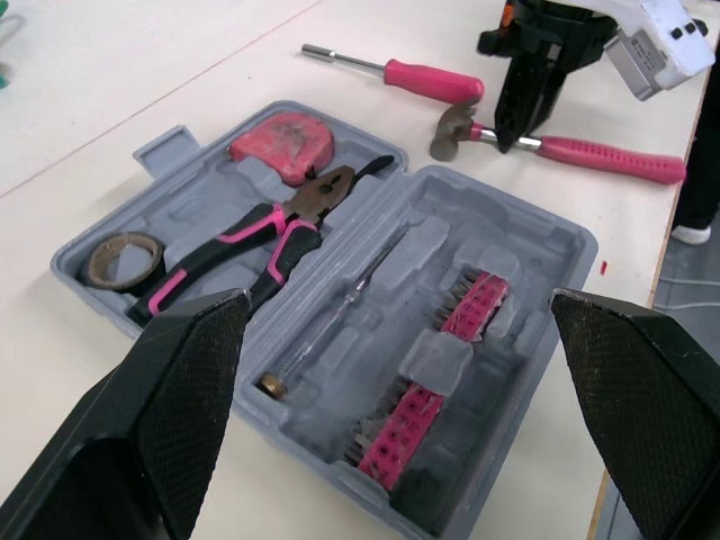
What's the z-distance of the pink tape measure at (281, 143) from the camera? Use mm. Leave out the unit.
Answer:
304
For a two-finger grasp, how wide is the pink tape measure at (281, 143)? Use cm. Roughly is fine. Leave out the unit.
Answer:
6
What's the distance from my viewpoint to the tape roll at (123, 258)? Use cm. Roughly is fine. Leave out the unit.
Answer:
25
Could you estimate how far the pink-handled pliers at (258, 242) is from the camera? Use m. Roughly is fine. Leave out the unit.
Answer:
0.26
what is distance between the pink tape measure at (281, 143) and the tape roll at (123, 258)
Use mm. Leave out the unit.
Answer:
125
